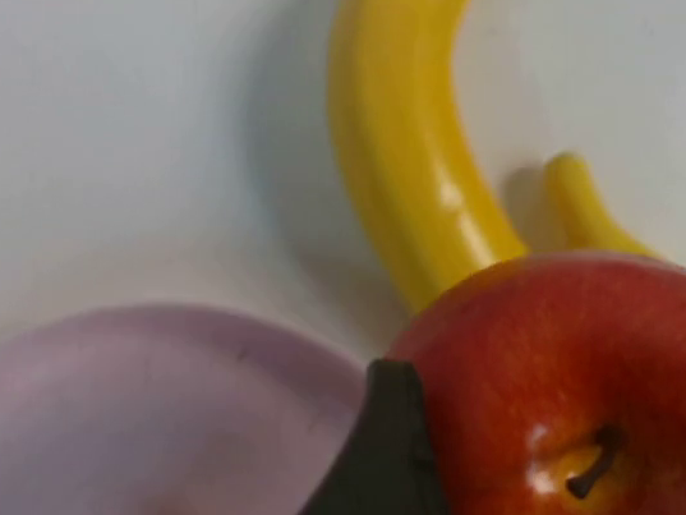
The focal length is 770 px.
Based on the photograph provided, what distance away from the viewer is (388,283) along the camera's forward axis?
0.789 feet

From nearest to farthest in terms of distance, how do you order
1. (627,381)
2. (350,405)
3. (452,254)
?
1. (627,381)
2. (452,254)
3. (350,405)

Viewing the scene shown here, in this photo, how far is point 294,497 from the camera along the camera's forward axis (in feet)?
0.77

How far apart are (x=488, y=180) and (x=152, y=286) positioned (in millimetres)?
110

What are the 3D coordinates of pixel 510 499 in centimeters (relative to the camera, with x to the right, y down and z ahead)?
(2.2, 3.2, 10.4)

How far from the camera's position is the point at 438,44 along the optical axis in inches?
8.42

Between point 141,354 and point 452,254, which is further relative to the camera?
point 141,354

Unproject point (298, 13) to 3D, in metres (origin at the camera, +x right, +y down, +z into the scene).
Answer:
(-0.014, -0.078, 0.246)

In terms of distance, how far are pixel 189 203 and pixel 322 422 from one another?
7.9 centimetres

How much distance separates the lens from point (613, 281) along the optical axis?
0.11 m

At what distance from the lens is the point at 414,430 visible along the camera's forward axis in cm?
9.0

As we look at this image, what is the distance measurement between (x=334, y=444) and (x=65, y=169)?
12.0 cm

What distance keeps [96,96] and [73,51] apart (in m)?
0.02

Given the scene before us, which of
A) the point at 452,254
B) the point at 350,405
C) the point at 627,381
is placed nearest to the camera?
the point at 627,381

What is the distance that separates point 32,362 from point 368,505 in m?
0.18

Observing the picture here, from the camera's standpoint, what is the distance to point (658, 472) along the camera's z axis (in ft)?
0.35

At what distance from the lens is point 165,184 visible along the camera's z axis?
0.796 feet

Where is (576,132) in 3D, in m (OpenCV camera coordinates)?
(0.073, -0.039, 0.243)

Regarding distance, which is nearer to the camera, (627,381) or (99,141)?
(627,381)

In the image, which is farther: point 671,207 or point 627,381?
point 671,207

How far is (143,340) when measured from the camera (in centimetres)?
23.1

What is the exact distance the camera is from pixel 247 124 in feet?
0.80

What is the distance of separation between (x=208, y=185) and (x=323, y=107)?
0.144 ft
